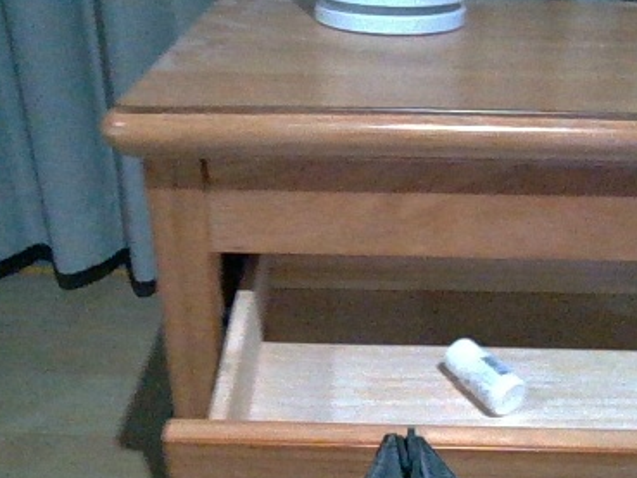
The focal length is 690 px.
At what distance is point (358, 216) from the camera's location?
0.412 meters

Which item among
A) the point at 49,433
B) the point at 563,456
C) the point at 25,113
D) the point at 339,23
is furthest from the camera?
the point at 25,113

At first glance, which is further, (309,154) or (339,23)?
(339,23)

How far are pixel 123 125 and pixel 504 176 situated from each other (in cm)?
21.4

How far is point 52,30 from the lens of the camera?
0.985 metres

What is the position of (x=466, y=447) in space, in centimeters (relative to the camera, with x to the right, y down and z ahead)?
(6.6, 9.3, 29.8)

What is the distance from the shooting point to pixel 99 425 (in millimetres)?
880

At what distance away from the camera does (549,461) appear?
0.299 meters

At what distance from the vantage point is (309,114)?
0.387 meters

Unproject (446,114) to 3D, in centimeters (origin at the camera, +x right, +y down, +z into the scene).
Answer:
(7.0, -6.7, 38.5)

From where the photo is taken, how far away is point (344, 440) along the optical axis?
0.304 metres

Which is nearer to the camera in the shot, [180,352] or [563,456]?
[563,456]

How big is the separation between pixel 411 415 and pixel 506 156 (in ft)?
0.608

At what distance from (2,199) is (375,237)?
0.876m

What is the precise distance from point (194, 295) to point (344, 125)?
14.4 cm

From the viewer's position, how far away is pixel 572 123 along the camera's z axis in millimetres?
380

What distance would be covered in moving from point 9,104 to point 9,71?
0.167ft

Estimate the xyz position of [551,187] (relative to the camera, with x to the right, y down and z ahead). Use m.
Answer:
(0.135, -0.030, 0.400)

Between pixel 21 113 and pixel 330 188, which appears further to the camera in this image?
pixel 21 113

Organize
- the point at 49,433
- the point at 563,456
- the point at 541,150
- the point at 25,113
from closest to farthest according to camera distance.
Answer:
the point at 563,456 < the point at 541,150 < the point at 49,433 < the point at 25,113

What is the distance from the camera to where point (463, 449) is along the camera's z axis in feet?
0.975

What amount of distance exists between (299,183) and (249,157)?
3.2 cm

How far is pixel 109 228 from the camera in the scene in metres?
1.175
